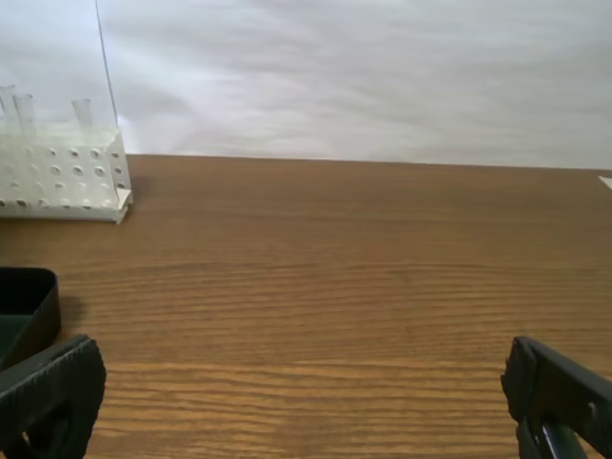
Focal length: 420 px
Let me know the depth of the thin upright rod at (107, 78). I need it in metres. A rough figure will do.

0.55

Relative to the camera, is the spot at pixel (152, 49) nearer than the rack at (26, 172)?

No.

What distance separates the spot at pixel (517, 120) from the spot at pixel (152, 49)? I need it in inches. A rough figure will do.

21

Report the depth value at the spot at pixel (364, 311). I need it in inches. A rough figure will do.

14

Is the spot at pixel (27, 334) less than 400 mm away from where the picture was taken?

Yes.

